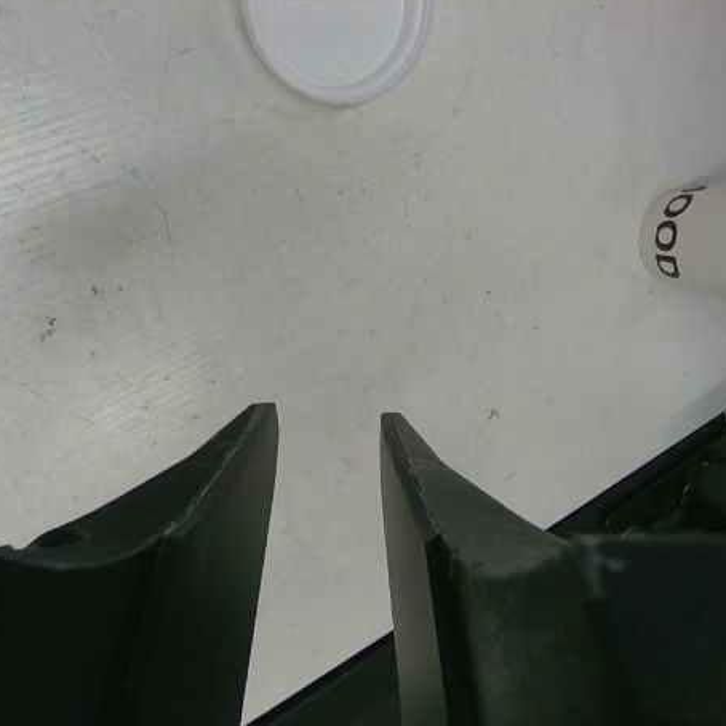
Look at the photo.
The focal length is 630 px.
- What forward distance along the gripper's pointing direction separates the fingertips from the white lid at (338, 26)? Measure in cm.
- 22.8 centimeters
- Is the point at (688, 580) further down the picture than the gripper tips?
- yes
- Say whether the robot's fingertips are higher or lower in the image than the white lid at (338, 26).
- lower
